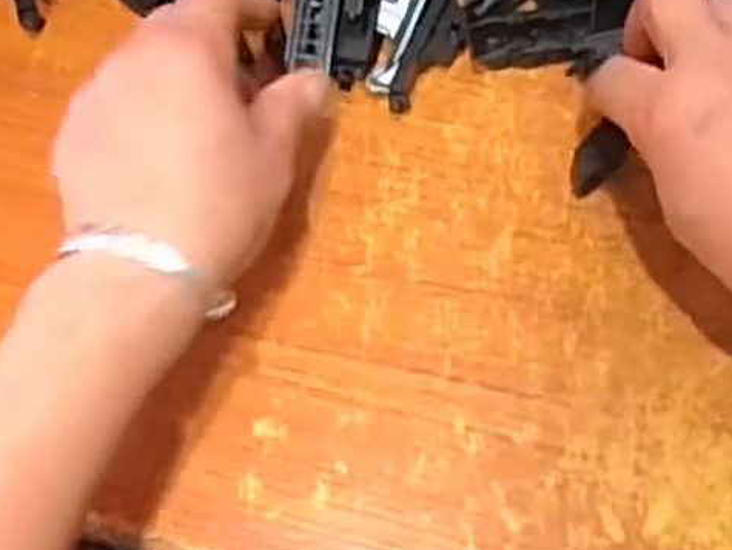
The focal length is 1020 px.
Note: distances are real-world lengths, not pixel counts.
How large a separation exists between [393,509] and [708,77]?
193mm

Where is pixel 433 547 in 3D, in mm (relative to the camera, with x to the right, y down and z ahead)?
(26, 103, 380)

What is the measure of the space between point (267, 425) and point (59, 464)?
0.374 feet

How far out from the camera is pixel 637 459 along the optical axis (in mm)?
389

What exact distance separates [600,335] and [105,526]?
0.206 metres

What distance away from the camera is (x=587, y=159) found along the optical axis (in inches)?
16.43

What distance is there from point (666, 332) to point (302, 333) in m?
0.146

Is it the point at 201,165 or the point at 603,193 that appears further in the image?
the point at 603,193

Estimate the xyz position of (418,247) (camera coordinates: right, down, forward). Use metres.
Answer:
(0.022, -0.011, 0.426)

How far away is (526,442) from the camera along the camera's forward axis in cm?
39.4

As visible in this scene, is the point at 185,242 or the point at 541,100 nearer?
the point at 185,242

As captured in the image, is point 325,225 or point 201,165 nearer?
point 201,165

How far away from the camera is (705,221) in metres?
0.345

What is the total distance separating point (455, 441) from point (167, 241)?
140 millimetres

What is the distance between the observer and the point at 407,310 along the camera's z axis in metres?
0.416

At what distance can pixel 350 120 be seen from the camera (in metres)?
0.451

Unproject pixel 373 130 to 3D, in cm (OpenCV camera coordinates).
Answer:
(0.4, -6.3, 44.7)

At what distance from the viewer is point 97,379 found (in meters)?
0.309

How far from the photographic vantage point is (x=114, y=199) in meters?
0.342

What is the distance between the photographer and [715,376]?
0.398m

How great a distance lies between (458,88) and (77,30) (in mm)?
174
